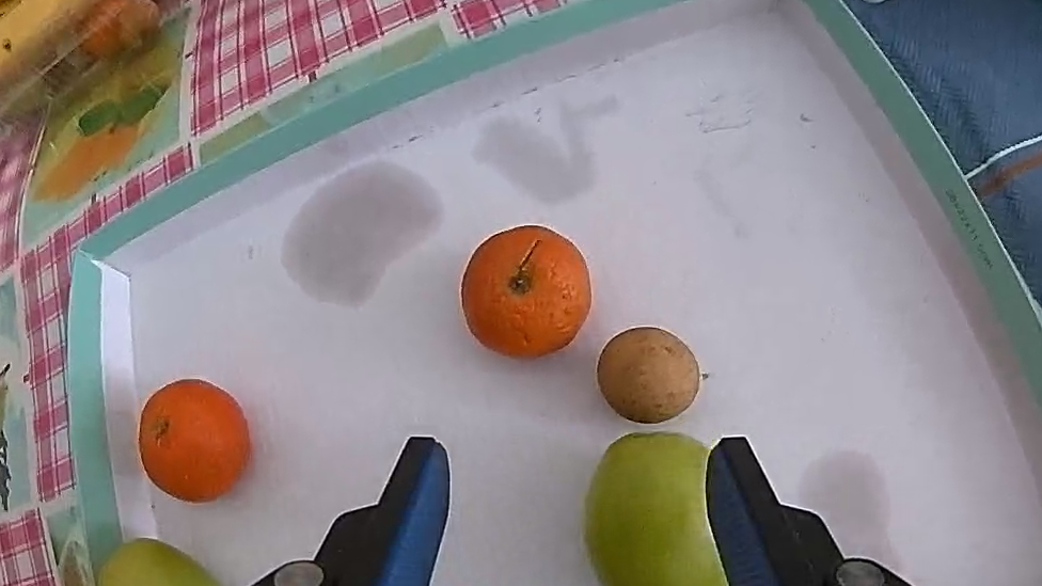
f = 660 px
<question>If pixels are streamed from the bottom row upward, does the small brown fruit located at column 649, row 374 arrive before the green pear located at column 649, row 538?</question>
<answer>no</answer>
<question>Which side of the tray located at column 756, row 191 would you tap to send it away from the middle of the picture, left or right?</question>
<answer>left</answer>
